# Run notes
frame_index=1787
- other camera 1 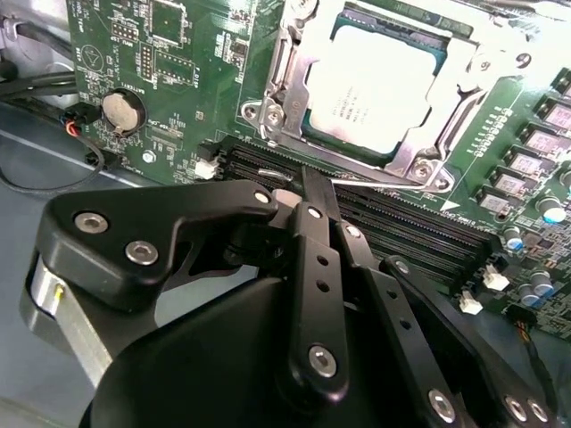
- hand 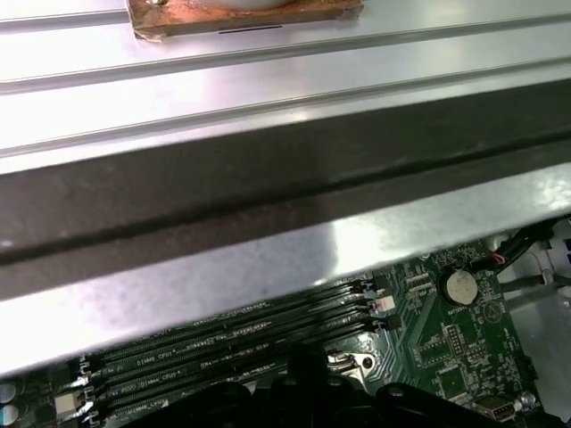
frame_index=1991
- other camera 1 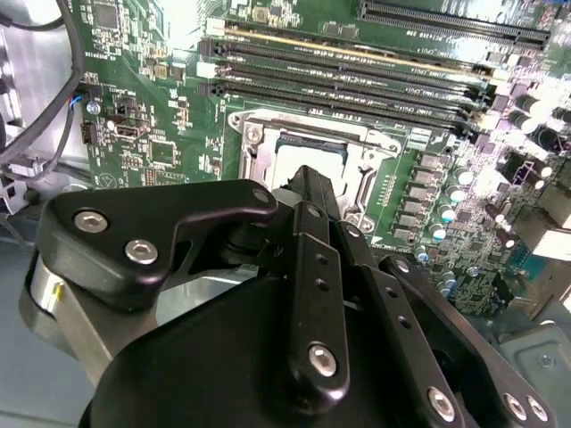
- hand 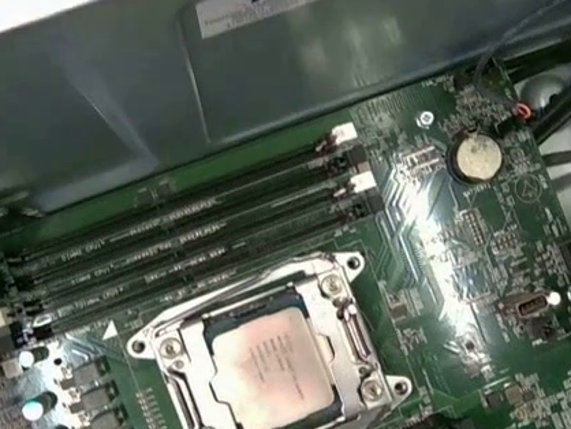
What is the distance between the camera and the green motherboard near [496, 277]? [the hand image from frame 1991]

23.3 cm

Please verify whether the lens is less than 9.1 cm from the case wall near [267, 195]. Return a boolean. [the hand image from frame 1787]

true

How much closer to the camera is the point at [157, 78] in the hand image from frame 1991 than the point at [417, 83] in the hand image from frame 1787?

11.1 cm

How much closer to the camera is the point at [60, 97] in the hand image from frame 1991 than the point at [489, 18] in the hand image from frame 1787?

14.3 cm

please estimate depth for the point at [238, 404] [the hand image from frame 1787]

9.6 cm

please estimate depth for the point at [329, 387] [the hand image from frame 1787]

10.8 cm

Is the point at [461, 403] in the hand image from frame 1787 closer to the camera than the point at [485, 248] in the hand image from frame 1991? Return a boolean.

true

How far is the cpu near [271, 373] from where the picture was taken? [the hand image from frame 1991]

21.3 cm

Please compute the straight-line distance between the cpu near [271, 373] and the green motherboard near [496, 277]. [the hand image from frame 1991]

10.6 cm

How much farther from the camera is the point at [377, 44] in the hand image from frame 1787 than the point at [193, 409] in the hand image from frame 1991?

4.3 cm

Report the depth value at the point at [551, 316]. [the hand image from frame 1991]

23.3 cm

